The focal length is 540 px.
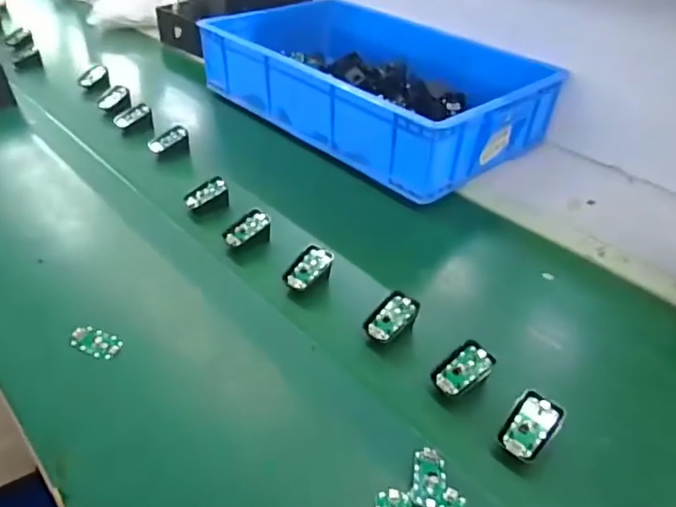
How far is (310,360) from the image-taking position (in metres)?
0.68

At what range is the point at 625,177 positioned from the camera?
100.1cm

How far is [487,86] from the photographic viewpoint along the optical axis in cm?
110.6

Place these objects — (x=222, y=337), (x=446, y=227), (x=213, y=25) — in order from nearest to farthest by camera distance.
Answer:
(x=222, y=337) < (x=446, y=227) < (x=213, y=25)

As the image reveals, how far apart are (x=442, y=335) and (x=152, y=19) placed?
3.853 ft

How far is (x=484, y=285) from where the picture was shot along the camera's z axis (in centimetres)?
100.0

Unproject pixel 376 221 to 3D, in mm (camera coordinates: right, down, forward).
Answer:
(81, -67, 1128)

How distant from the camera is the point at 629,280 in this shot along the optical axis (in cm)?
78.2

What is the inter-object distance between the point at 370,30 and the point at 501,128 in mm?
556

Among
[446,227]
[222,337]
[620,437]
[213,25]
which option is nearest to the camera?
[222,337]

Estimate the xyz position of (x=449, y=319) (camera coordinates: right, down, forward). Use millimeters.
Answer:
(217, 130, 1059)

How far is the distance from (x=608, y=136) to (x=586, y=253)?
0.33 meters

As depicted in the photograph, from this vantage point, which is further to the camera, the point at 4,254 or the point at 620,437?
the point at 620,437

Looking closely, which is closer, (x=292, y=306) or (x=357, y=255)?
(x=292, y=306)

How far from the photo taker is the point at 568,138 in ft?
3.77

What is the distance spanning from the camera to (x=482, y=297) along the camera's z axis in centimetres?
100.1

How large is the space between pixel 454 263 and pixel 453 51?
0.50 metres

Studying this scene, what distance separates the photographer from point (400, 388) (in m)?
0.63

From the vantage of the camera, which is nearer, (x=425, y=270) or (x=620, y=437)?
(x=620, y=437)

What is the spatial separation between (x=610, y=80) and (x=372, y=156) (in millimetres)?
460

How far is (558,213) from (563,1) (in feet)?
1.45

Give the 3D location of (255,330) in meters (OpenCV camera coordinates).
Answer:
(-0.109, 0.101, 0.716)

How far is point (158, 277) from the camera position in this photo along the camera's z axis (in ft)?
2.50
